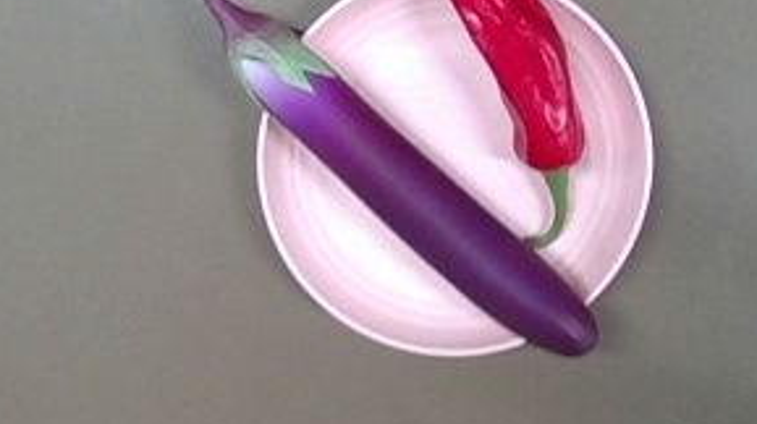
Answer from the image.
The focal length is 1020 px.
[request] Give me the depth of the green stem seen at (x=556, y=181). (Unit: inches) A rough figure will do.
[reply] The camera is 20 inches from the green stem seen at (x=556, y=181).
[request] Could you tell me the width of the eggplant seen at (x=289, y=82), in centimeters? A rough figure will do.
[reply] Somewhere near 3 centimeters.
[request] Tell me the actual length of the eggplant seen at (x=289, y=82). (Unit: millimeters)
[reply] My estimate is 246 millimeters.
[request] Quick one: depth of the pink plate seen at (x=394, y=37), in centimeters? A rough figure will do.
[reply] Its depth is about 53 centimeters.
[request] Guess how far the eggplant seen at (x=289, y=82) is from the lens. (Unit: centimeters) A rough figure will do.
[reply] 47 centimeters or so.
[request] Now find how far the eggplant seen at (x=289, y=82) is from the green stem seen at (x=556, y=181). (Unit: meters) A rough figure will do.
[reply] It's about 0.15 meters.
